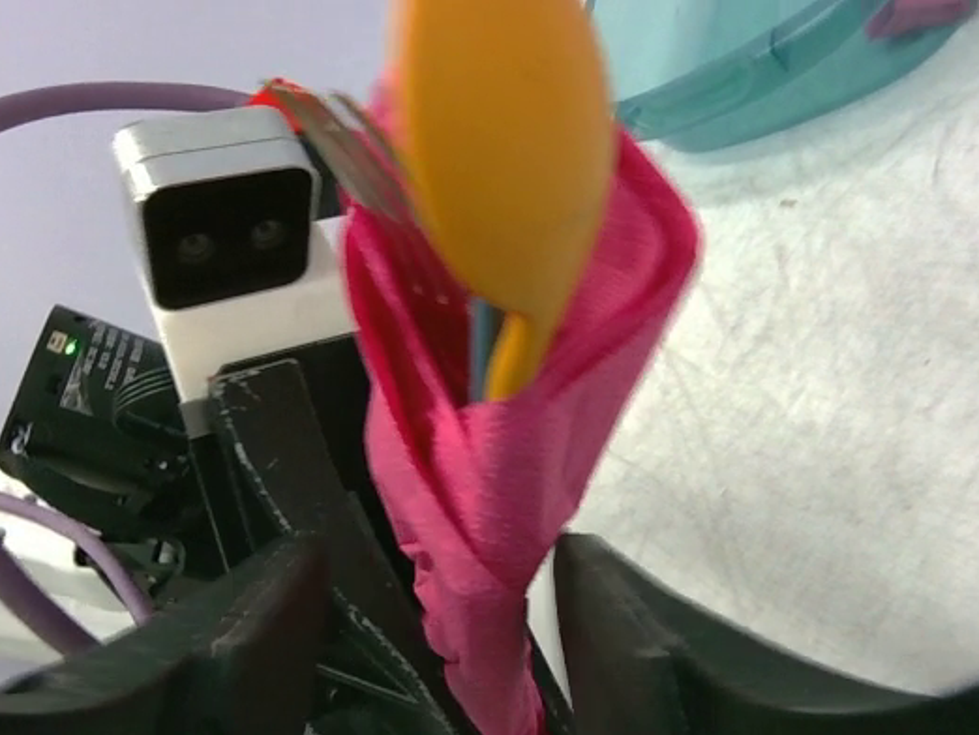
Distance from the claw tips to the twisted roll seen at x=505, y=522 is estimated at 37 mm.
